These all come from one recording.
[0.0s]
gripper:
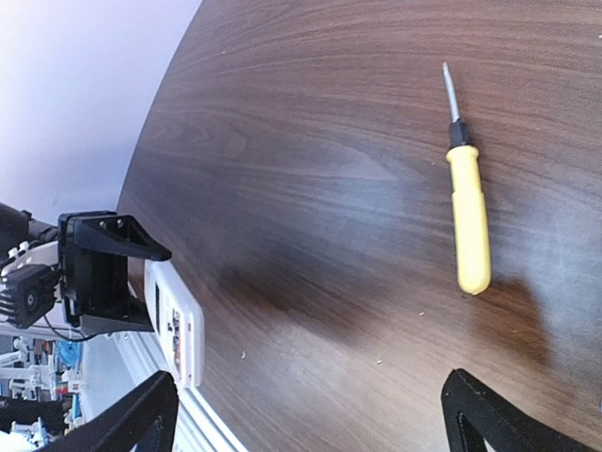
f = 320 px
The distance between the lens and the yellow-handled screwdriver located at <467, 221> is 15.6 cm.
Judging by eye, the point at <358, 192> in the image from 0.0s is 22.7 cm from the camera.
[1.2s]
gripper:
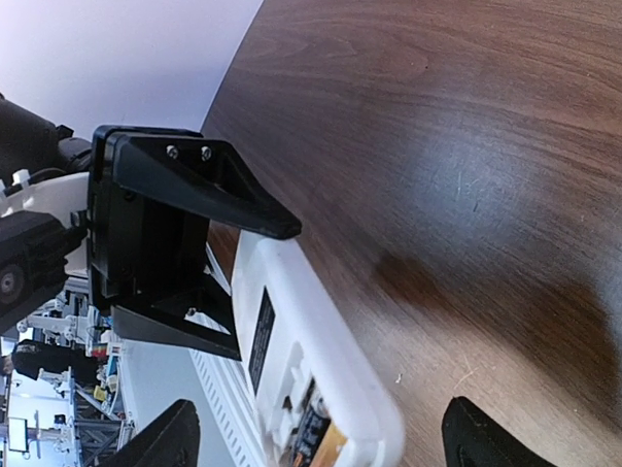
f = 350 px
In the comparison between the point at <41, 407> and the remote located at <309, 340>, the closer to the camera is the remote located at <309, 340>.
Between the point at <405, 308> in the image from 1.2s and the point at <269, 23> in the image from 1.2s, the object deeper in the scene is the point at <269, 23> in the image from 1.2s.
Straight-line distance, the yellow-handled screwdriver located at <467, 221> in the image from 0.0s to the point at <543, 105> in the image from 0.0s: 9.2 cm.
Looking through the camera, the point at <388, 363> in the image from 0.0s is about 18.5 cm away.
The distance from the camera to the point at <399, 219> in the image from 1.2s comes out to 21.9 cm.
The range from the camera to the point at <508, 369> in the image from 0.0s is 13.8 cm.
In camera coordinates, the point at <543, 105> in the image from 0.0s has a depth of 14.8 cm.
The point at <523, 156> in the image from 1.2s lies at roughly 15.9 cm from the camera.
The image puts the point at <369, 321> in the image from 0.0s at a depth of 20.1 cm.
